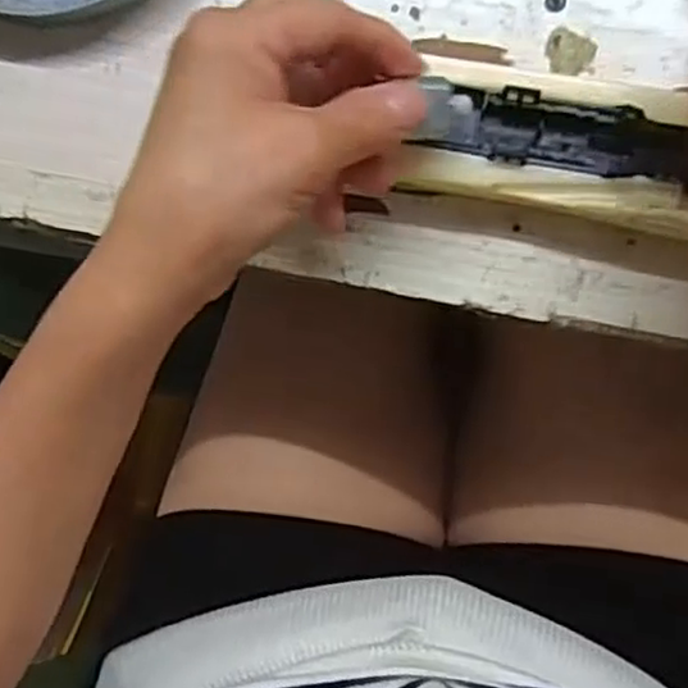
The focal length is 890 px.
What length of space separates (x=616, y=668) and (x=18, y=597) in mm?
251

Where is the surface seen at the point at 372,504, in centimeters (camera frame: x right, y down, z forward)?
(1.4, 8.8, 48.6)

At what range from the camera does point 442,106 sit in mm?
292

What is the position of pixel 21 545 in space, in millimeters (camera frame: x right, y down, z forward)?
(-104, 65, 275)

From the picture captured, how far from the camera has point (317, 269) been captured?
0.338 metres

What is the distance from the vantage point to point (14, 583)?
0.923ft

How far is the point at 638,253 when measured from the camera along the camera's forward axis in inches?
13.09

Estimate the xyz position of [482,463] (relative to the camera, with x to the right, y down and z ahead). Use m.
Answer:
(0.073, 0.065, 0.484)

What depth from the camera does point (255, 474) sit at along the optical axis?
0.483 meters

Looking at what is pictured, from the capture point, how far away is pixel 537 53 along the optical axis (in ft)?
1.114

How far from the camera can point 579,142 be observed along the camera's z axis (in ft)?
1.062

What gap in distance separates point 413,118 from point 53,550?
7.18 inches

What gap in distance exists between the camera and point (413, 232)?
0.339 meters

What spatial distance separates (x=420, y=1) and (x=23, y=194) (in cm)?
17.3

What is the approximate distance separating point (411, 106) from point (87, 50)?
153mm

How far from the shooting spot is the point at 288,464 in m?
0.484
